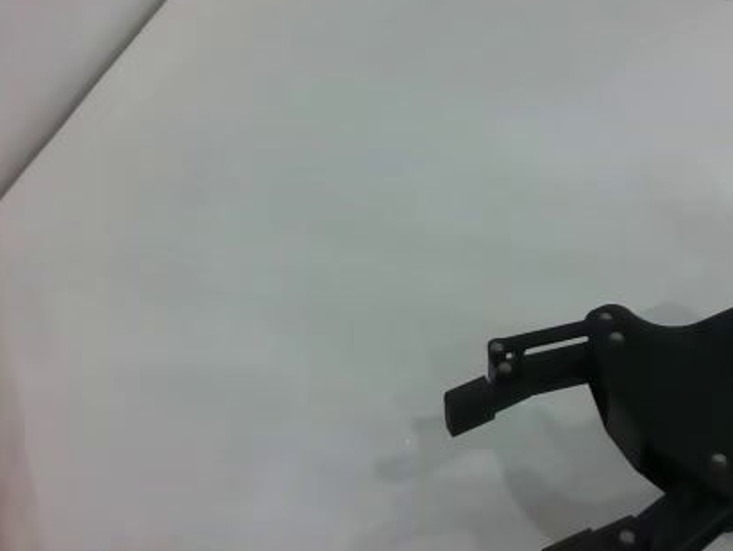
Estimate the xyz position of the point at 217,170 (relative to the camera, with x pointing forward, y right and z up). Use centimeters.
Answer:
(54.6, -7.5, 5.2)

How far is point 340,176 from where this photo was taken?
552 millimetres

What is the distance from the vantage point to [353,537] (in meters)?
0.394

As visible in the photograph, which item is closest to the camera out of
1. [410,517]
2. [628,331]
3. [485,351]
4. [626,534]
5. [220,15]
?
[626,534]

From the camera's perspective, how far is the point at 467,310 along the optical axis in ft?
1.599

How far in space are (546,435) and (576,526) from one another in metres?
0.044

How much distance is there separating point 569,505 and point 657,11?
40.3 cm

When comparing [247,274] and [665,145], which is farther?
[665,145]

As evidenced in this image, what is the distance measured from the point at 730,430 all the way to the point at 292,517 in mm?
161

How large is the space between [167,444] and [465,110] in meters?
0.278

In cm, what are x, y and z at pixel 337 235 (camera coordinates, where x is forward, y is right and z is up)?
(51.8, -1.4, 1.9)

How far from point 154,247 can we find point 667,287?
0.783 feet

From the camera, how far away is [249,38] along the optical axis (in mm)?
639

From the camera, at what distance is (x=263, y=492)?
40.6 cm

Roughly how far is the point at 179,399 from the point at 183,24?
289 millimetres

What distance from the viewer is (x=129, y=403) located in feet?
1.415

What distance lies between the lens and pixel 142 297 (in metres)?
0.476

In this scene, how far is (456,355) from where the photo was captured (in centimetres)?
46.7

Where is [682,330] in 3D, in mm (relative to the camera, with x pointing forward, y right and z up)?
(349, 100, -17)

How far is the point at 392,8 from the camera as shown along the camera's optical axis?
0.680 m

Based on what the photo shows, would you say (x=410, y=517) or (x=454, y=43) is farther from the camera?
(x=454, y=43)

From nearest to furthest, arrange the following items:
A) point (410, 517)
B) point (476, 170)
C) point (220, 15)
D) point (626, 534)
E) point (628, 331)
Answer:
point (626, 534), point (628, 331), point (410, 517), point (476, 170), point (220, 15)

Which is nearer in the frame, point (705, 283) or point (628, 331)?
point (628, 331)
